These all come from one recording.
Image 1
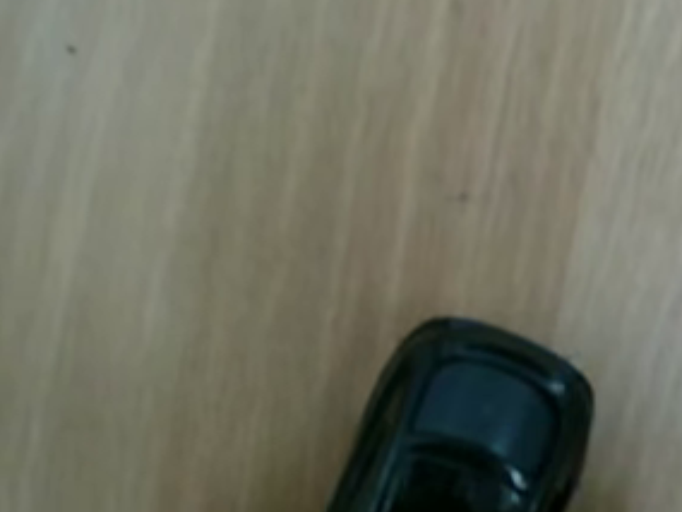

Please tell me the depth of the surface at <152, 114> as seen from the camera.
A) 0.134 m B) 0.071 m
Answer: A) 0.134 m
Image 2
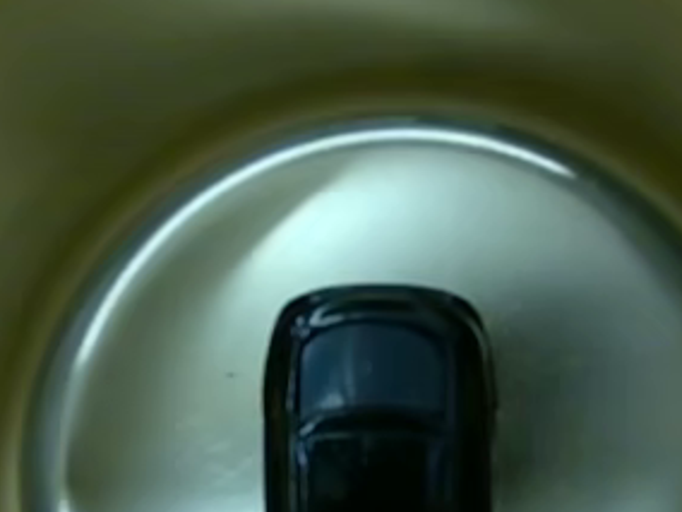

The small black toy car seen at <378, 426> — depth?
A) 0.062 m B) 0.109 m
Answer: B) 0.109 m
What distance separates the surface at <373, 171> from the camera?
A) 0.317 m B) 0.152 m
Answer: B) 0.152 m
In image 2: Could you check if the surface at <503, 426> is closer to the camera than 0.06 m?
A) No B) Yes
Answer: A) No
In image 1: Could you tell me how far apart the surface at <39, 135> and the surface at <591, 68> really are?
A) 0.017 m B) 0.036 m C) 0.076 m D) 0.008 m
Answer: C) 0.076 m
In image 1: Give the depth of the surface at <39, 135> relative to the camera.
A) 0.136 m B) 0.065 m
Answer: A) 0.136 m
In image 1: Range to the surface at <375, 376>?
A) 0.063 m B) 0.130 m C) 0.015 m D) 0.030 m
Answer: B) 0.130 m
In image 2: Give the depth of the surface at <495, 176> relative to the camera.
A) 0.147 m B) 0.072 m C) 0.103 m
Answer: A) 0.147 m
